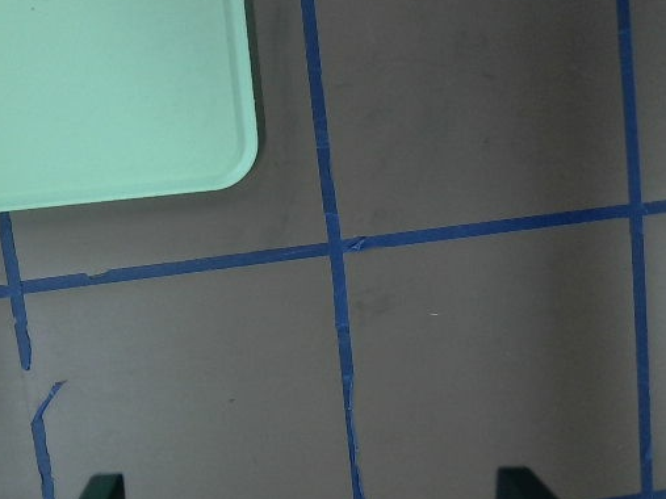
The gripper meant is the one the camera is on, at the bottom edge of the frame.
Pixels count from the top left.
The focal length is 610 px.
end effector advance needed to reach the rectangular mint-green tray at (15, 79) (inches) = 11.5
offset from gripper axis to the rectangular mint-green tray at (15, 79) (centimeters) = left 19.1; up 16.2
